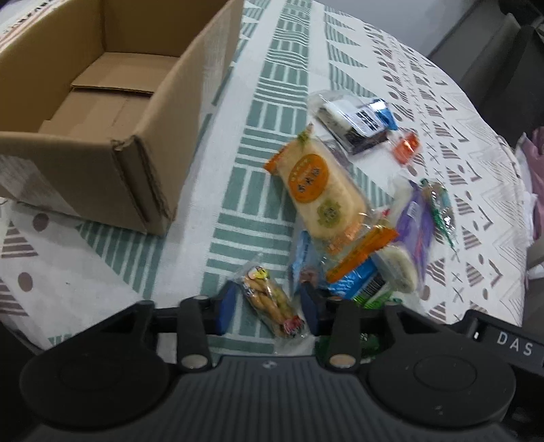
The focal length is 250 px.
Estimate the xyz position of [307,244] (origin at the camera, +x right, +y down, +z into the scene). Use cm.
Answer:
(2.4, 1.1, 15.4)

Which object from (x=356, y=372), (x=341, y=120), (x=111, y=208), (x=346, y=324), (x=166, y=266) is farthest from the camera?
(x=341, y=120)

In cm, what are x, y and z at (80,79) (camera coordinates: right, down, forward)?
(-18.1, -14.2, 16.2)

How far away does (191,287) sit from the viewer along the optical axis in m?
0.146

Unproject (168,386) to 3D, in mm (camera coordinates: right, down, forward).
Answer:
(-24, 38, 48)

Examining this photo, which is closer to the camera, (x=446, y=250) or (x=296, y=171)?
(x=296, y=171)

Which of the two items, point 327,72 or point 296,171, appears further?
point 327,72

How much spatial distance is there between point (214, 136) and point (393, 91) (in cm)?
28.9

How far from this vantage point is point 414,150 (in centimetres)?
23.1

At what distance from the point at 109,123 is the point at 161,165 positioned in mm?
126

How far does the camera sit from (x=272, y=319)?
0.143m

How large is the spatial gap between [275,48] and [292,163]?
0.221 m

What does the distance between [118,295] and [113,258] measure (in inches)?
0.94

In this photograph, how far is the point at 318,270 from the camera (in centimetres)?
15.0

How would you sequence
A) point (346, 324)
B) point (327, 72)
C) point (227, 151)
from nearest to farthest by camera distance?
point (346, 324) < point (227, 151) < point (327, 72)

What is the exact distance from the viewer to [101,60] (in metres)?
0.177

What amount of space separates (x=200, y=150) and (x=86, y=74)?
0.514 feet

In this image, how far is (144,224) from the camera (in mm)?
119

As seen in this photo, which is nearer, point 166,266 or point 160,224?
point 160,224

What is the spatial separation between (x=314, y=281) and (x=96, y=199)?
0.129m

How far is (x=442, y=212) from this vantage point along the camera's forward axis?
0.180 metres

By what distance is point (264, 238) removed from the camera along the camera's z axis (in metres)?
0.170

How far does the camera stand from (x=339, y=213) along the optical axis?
0.430 ft
